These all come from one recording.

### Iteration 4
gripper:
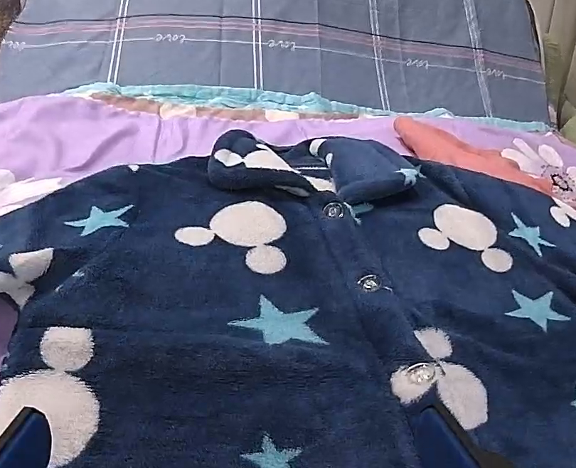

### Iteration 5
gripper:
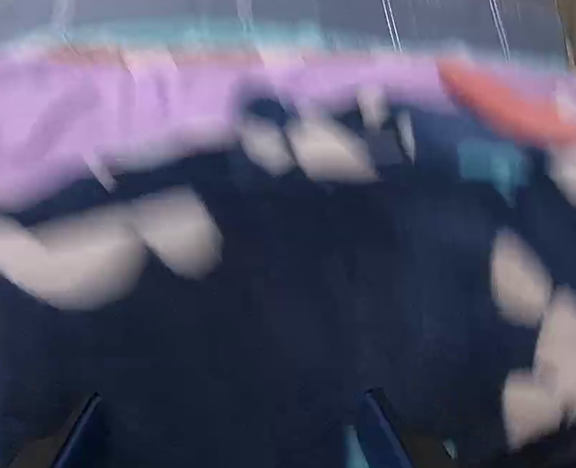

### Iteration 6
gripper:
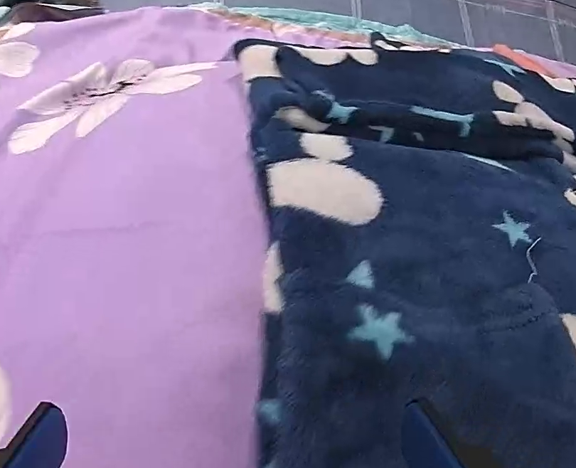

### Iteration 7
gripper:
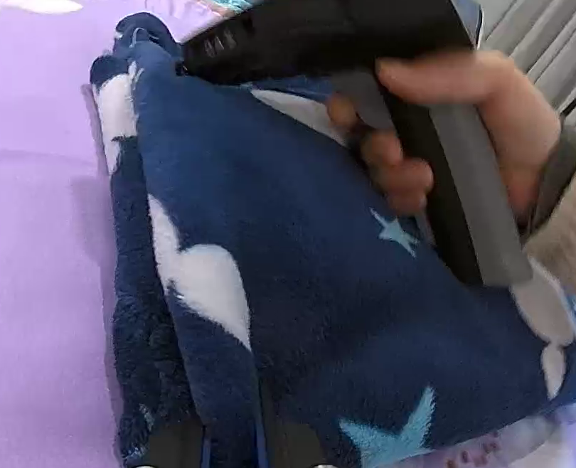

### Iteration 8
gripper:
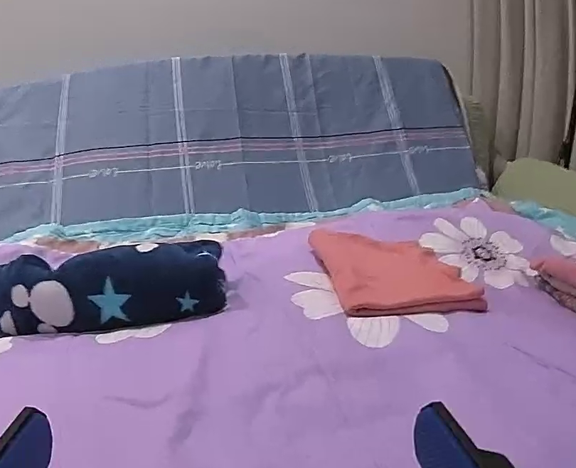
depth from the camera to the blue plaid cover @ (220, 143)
1.092 m
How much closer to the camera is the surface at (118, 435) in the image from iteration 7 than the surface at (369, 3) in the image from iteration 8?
1.278 m
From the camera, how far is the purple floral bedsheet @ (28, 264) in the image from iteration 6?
0.205 m
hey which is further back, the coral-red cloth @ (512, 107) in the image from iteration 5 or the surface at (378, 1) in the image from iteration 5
the surface at (378, 1) in the image from iteration 5
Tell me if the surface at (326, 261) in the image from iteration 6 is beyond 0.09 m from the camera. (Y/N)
Y
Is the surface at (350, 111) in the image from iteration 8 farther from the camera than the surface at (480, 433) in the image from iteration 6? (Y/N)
Y
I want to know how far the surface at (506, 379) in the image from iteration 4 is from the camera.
0.235 m
